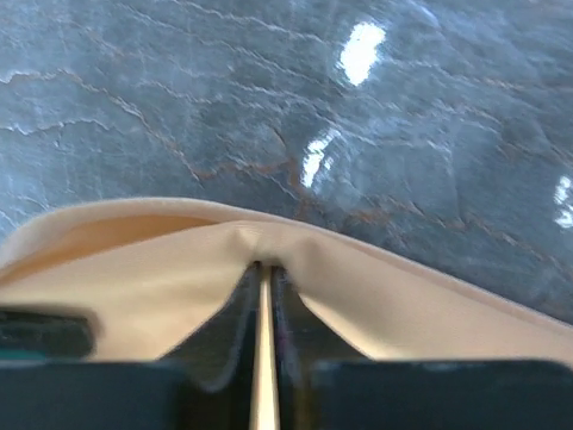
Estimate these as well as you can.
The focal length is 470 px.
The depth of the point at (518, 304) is 129 mm.
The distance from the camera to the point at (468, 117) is 120 mm.
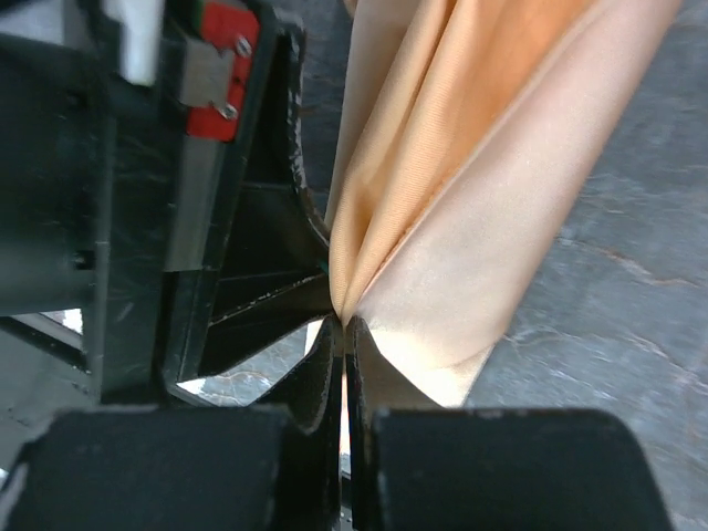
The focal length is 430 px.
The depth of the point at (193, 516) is 30 mm.
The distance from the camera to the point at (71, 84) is 77 mm.
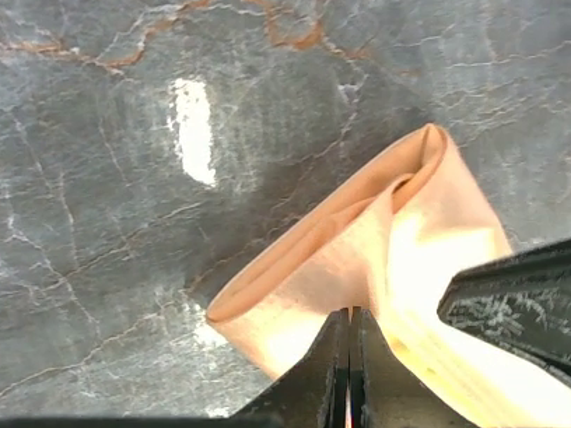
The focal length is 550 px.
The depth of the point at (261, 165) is 160 mm.
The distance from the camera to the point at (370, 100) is 168 mm.
